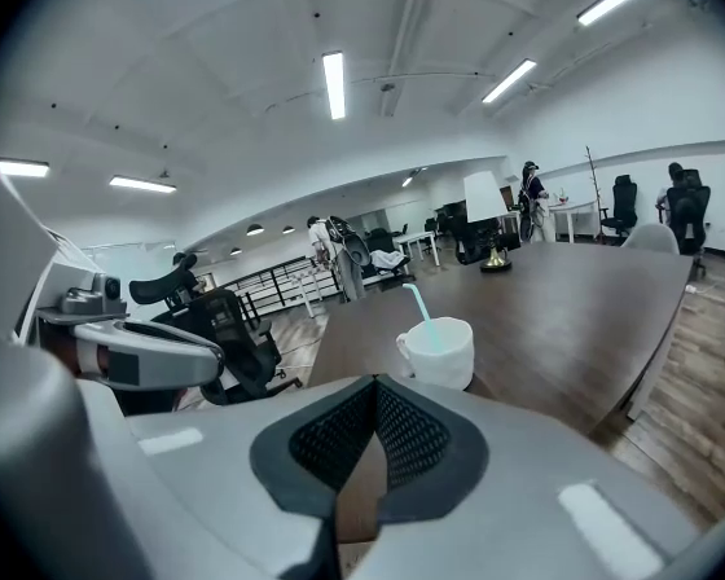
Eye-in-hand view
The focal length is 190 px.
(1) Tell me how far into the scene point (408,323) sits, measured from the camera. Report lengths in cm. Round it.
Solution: Estimated at 52 cm.
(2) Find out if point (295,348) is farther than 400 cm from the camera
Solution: no
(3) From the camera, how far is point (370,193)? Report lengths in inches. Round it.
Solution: Roughly 200 in from the viewpoint.
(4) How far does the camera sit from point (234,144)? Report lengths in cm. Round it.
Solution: Around 288 cm.
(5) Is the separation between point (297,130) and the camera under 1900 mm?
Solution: no
